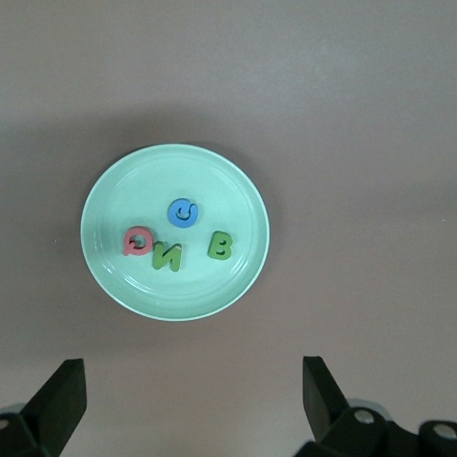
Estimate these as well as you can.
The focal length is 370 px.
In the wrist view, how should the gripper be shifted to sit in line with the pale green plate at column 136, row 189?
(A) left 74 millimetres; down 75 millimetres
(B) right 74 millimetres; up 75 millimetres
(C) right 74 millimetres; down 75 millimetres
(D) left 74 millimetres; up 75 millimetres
D
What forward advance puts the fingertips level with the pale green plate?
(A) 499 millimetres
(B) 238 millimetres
B
